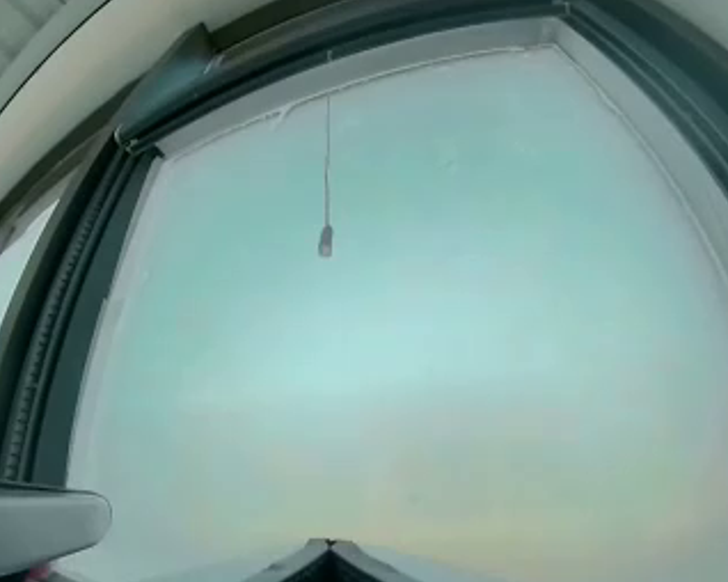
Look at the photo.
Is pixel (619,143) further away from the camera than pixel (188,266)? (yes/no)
No

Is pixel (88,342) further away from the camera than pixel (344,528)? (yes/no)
Yes

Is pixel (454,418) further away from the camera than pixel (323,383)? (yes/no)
No

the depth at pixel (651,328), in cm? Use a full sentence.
The camera's distance to pixel (651,328) comes out to 24.0 centimeters.

